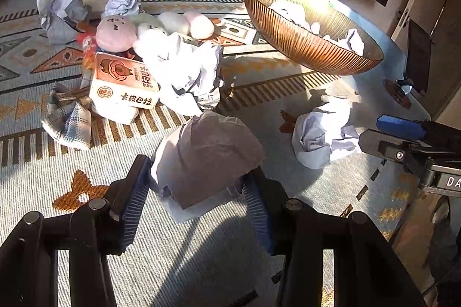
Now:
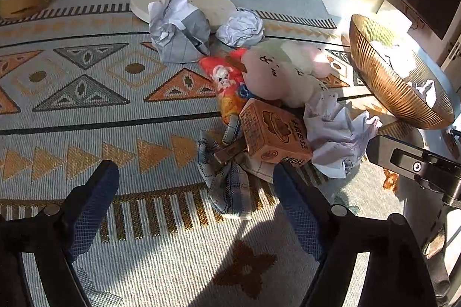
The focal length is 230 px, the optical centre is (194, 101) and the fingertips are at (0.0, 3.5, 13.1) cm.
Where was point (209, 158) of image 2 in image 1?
[55, 100]
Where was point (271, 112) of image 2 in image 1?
[113, 60]
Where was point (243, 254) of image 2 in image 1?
[81, 183]
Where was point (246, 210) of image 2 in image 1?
[81, 139]
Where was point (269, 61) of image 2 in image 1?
[115, 20]
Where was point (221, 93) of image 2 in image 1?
[84, 56]
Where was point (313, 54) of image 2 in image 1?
[192, 17]
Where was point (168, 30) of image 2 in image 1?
[45, 15]
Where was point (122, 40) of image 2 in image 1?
[27, 35]
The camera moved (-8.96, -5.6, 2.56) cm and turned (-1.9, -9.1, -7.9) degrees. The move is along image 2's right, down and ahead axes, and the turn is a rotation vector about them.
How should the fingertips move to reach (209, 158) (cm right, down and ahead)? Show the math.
Same point in image 1: (55, 100)
Lens distortion: too large to triangulate
Estimated depth ≈ 14.4 cm
Right of the camera = (x - centre x) · depth / focal length = (209 - 194) · 14.4 / 230 = 0.9 cm
Down from the camera = (y - centre y) · depth / focal length = (158 - 101) · 14.4 / 230 = 3.6 cm
Offset = (right, down, depth) - fingertips = (0.9, 3.6, 14.4) - (0.0, 3.5, 13.1) = (0.9, 0.1, 1.3) cm
Between the fingers? maybe
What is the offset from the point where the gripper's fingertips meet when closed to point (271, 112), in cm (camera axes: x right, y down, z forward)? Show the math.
Same point in image 1: (113, 60)
Lens distortion: small
Corrected for the turn = (113, 60) rotated by (1.9, 9.1, 7.9) degrees = (158, 46)
Disparity in x = 158 - 271 = -113 px
Pixels from centre = 158 - 194 = -36 px
Depth = (focal length · move right - pixels from centre · move ahead) / disparity = (230 · (-8.96) - (-36) · 2.56) / (-113) = (-2060.8 - (-92.16)) / (-113) = -1968.64 / (-113) = 17.4 cm
Right of the camera ≈ 6.1 cm
Down from the camera ≈ 0.9 cm
Offset = (right, down, depth) - fingertips = (6.1, 0.9, 17.4) - (0.0, 3.5, 13.1) = (6.1, -2.6, 4.3) cm
Between the fingers? no
